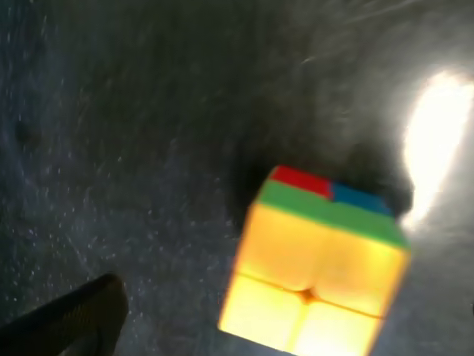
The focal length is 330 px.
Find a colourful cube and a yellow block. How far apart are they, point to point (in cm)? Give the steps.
Colourful cube: pixel (324, 254), depth ≈ 10.2 cm
Yellow block: pixel (261, 309), depth ≈ 10.9 cm
Gap across the image ≈ 2.8 cm
Depth gap = 10.9 - 10.2 = 0.7 cm
Total distance = sqrt(gap across the image^2 + depth gap^2) = sqrt(2.8^2 + 0.7^2) = 2.9 cm
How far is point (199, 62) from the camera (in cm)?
14.0
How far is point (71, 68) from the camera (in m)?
0.147
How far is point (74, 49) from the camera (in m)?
0.144
